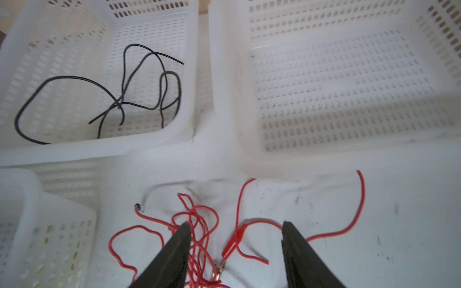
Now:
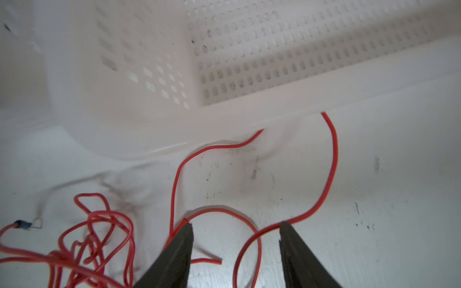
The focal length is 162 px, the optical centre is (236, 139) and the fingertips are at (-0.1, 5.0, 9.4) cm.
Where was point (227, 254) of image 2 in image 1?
[273, 257]
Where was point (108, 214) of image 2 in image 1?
[201, 209]
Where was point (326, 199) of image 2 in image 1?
[353, 228]
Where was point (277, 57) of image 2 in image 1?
[319, 117]
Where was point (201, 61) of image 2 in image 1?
[263, 113]
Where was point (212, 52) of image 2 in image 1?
[271, 108]
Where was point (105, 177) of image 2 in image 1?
[189, 184]
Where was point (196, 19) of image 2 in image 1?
[262, 84]
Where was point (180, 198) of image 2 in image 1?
[241, 208]
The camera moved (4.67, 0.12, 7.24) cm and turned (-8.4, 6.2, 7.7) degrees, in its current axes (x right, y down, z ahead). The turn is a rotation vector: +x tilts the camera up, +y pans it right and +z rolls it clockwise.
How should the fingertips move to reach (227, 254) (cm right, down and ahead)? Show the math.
Match in image 1: (273, 257)
Lens distortion: small
Without the rotation = (273, 257) rotated by (8.4, -6.2, -7.7) degrees = (265, 218)
Shift in x = 265 - 227 = 38 px
Pixels from centre = 265 - 236 = 29 px
Depth = (focal length × move right - pixels from centre × move ahead) / shift = (162 × 4.67 - 29 × 7.24) / 38 = (756.54 - 209.96) / 38 = 546.58 / 38 = 14.4 cm
Right of the camera ≈ -0.8 cm
Down from the camera ≈ 9.6 cm
From the fingertips = (right, down, depth) - fingertips = (-0.8, 9.6, 14.4) - (-0.1, 5.0, 9.4) = (-0.7, 4.6, 5.0) cm
Between the fingers? no
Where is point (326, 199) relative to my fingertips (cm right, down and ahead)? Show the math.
Match in image 1: (353, 228)
Lens distortion: small, but non-square pixels can throw off triangulation
Depth ≈ 15.1 cm
Right of the camera ≈ 8.4 cm
Down from the camera ≈ 5.2 cm
From the fingertips = (right, down, depth) - fingertips = (8.4, 5.2, 15.1) - (-0.1, 5.0, 9.4) = (8.5, 0.2, 5.7) cm
Between the fingers? no
